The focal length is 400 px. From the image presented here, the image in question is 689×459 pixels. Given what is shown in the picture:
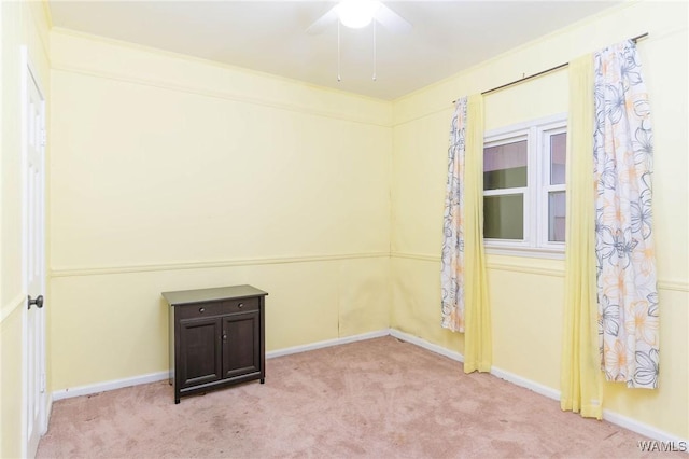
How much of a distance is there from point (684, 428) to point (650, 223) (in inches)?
45.9

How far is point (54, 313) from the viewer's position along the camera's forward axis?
2.87 meters

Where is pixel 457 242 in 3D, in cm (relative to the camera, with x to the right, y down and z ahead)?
(97, 12, 349)

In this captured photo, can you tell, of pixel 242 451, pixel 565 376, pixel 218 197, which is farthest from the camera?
pixel 218 197

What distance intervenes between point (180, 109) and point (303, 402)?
8.13ft

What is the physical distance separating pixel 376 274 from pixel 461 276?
1.17 metres

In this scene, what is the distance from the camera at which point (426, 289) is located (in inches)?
159

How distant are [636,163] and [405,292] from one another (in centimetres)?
247

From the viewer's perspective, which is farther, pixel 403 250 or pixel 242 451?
pixel 403 250

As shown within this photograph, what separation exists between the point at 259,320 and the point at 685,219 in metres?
2.84

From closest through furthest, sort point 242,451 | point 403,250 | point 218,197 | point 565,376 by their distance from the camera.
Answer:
point 242,451, point 565,376, point 218,197, point 403,250

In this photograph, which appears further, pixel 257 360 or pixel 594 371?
pixel 257 360

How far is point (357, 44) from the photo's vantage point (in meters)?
3.08

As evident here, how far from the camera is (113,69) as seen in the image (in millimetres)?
3033

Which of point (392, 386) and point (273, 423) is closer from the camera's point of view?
point (273, 423)

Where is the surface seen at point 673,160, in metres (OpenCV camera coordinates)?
(1.88, -0.40, 2.31)

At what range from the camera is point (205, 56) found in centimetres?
330

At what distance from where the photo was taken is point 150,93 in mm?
3176

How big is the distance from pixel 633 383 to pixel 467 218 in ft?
5.15

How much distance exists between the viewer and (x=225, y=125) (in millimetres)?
3498

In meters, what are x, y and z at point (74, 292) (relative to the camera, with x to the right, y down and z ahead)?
(-1.96, 0.46, 2.93)

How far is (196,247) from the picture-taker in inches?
133

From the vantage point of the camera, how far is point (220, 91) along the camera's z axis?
3463 mm
